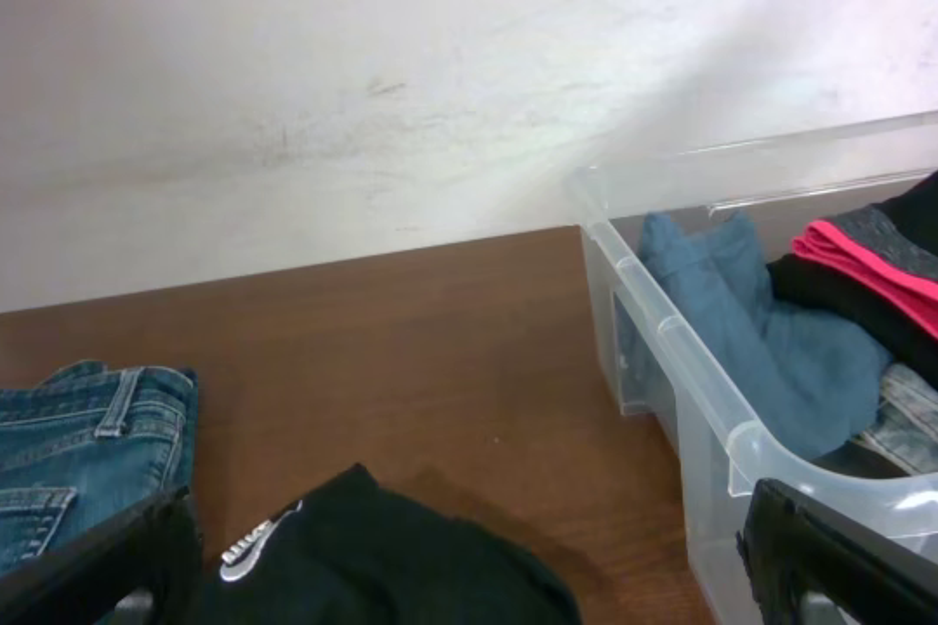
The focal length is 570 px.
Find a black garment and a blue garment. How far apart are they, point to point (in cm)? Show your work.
Black garment: pixel (369, 561), depth ≈ 23.9 cm
Blue garment: pixel (801, 361), depth ≈ 28.4 cm
Gap in the image plane ≈ 22.5 cm
Depth gap = 28.4 − 23.9 = 4.5 cm
Distance = √(gap in the image plane² + depth gap²) = √(22.5² + 4.5²) = 22.9 cm
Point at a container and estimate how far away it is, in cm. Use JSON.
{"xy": [794, 179], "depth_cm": 35.3}
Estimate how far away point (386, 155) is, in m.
0.59
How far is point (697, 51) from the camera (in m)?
0.55
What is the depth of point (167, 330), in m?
0.55
